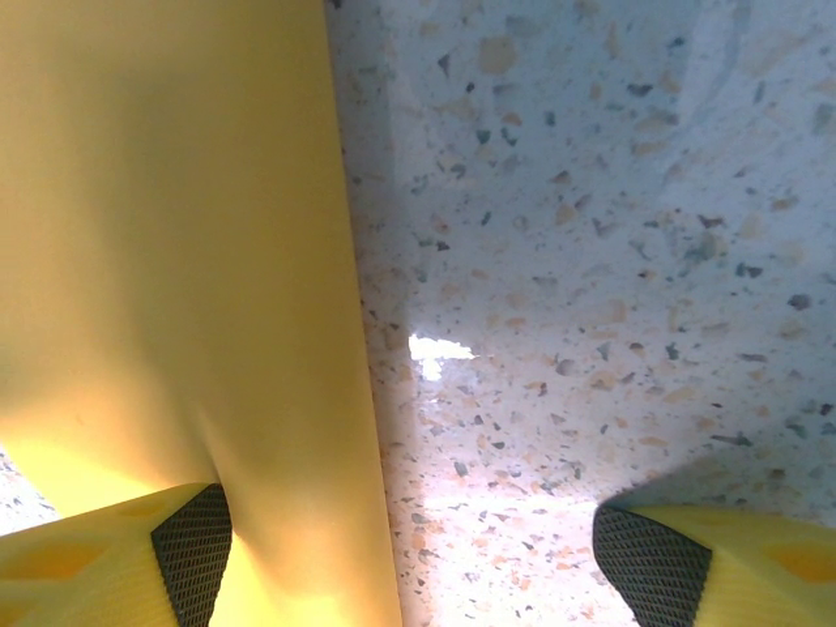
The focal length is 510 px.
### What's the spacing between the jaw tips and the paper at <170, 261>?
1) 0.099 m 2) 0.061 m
2

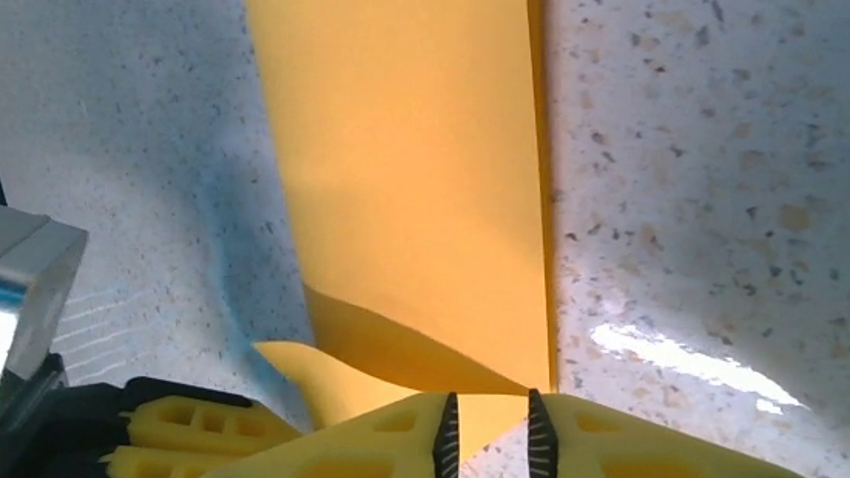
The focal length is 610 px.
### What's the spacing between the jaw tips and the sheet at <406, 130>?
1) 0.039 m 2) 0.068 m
2

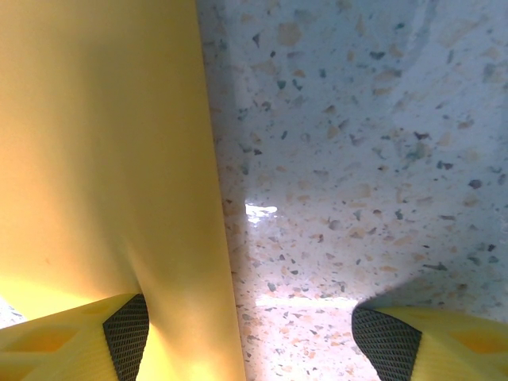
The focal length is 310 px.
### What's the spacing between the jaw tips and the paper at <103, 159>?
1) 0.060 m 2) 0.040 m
1

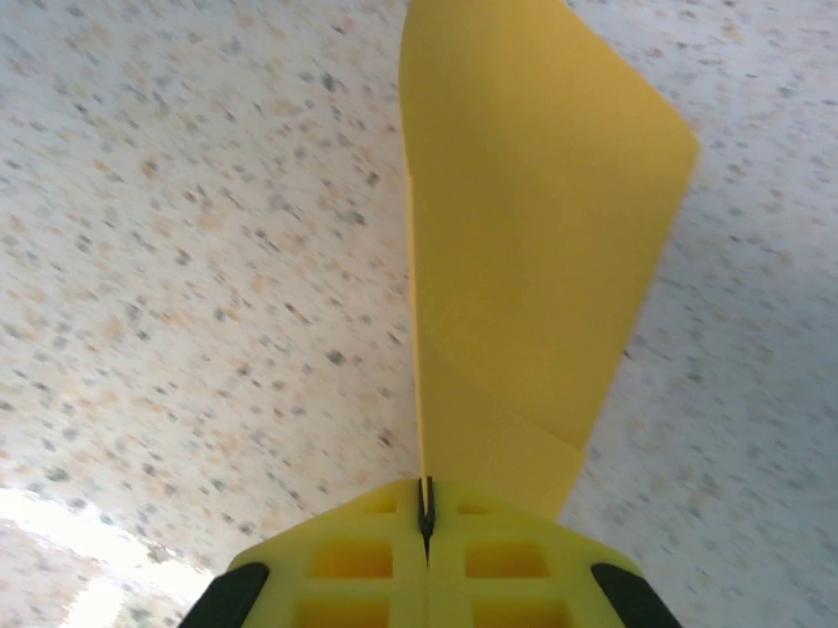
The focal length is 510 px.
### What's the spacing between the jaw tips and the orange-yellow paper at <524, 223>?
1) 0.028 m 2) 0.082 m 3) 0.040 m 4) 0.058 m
2

